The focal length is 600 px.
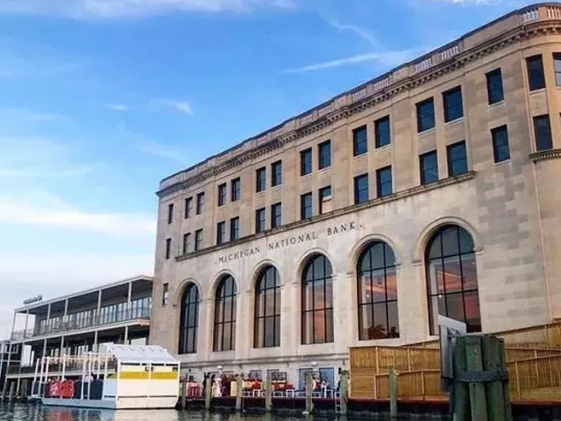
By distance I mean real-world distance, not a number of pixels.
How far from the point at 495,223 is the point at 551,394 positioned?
12426 mm

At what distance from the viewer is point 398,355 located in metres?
24.9

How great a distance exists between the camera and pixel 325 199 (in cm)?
4028

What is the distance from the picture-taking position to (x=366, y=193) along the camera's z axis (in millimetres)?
37498

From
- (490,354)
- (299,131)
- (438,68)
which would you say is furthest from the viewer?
(299,131)

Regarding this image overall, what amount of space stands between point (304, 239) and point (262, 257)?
14.4 feet

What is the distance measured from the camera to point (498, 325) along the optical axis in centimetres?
2875

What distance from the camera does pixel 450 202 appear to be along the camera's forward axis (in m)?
32.1

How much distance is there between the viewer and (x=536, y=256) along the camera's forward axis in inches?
1098

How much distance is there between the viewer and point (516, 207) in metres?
29.3

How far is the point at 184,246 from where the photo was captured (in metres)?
52.4

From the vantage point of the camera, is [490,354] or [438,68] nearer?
[490,354]

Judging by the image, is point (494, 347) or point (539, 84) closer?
point (494, 347)

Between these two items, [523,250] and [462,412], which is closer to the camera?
[462,412]

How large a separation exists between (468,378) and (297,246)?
2727 cm

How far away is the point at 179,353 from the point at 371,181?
23.0m

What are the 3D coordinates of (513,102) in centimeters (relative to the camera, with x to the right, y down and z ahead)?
(1206, -559, 3067)

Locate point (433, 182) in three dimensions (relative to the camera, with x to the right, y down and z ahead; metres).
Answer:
(8.48, -1.54, 33.01)

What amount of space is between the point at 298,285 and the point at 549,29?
70.1 feet

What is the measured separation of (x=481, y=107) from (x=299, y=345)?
18535 mm

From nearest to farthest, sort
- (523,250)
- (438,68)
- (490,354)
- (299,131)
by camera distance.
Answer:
(490,354), (523,250), (438,68), (299,131)

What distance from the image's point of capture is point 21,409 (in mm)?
42041

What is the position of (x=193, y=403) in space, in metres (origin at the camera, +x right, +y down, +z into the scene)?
(-5.51, 12.31, 38.34)
